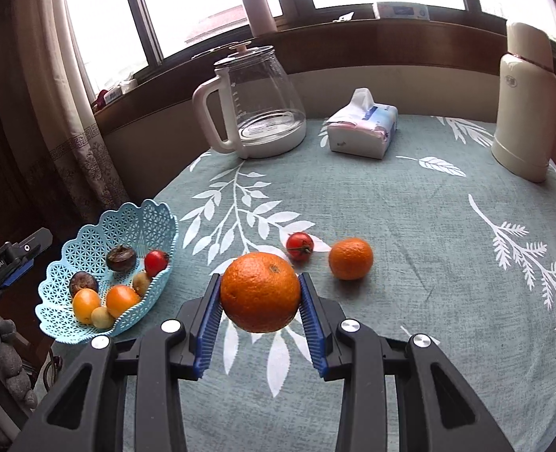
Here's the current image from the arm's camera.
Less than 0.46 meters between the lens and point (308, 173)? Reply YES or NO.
YES
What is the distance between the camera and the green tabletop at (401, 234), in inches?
9.0
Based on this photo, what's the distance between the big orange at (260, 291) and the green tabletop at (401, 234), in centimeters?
18.8
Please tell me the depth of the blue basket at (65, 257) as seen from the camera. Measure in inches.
9.5
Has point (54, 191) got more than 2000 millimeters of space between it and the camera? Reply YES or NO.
NO
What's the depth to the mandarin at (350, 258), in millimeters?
189
